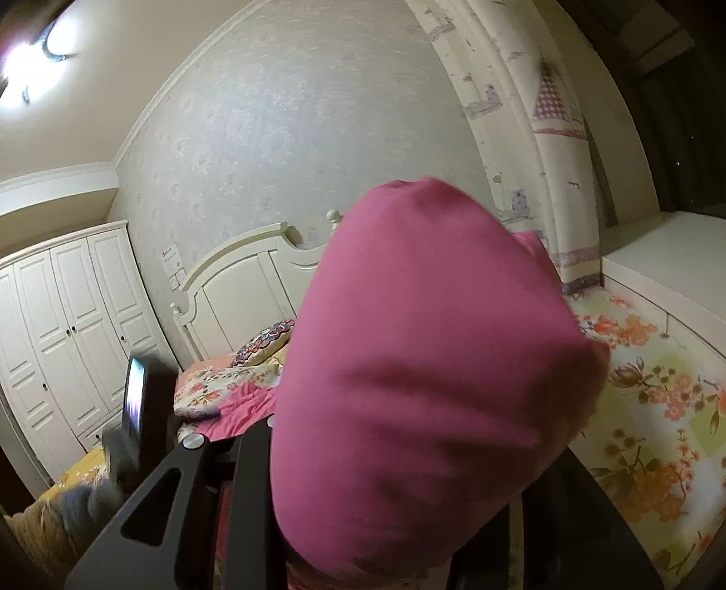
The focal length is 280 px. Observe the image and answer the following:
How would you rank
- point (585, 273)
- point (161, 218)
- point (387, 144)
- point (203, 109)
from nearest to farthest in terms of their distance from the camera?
1. point (585, 273)
2. point (387, 144)
3. point (203, 109)
4. point (161, 218)

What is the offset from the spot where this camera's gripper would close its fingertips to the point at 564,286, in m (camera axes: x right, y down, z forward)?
(0.395, -0.064, 0.321)

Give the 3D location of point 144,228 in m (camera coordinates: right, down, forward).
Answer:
(-1.851, -0.611, 1.758)

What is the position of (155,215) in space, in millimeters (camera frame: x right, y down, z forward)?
(-1627, -667, 1667)

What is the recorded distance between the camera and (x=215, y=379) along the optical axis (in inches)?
26.65

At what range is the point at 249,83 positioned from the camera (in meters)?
1.14

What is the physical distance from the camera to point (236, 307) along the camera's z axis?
1.57 meters

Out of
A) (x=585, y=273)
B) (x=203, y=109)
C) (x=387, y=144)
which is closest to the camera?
(x=585, y=273)

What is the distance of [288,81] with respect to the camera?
42.85 inches

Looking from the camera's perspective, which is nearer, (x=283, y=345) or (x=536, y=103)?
(x=536, y=103)

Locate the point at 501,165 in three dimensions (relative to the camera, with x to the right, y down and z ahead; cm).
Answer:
(44.1, -43.4, 74.5)

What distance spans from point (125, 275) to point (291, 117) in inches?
77.65

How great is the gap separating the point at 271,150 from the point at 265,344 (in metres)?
0.98

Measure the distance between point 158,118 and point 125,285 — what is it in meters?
1.44

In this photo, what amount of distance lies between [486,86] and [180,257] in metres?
2.04

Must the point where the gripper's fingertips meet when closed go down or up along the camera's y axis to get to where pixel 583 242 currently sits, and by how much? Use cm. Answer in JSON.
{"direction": "up", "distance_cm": 14.5}

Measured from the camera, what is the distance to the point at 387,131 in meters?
1.07

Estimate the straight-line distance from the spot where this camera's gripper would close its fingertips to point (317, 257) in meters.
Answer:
1.22

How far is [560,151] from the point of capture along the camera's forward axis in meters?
0.36

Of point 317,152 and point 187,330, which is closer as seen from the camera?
point 317,152

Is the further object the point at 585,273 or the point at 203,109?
the point at 203,109

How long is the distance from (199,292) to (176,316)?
0.42 m

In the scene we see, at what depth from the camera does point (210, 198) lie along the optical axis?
1.45 m

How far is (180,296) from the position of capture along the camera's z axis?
5.932 feet

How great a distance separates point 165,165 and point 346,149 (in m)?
1.46

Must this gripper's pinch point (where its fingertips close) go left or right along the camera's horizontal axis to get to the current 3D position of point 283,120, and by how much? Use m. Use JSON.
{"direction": "left", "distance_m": 0.413}

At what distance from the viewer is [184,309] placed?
1.84 metres
